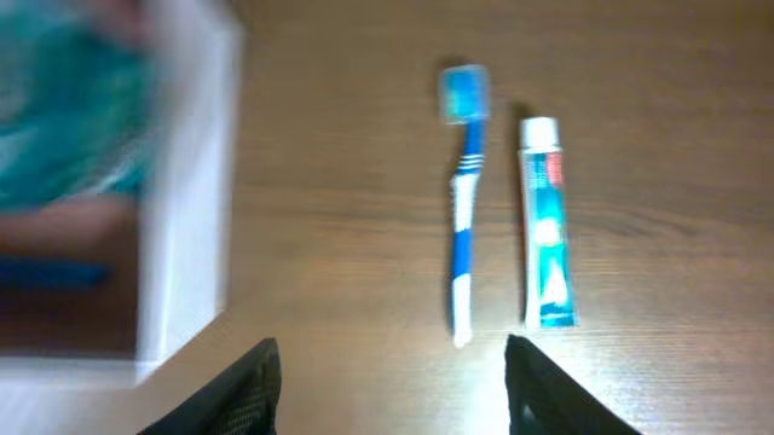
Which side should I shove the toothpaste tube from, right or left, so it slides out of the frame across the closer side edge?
left
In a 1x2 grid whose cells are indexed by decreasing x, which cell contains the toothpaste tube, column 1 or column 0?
column 0
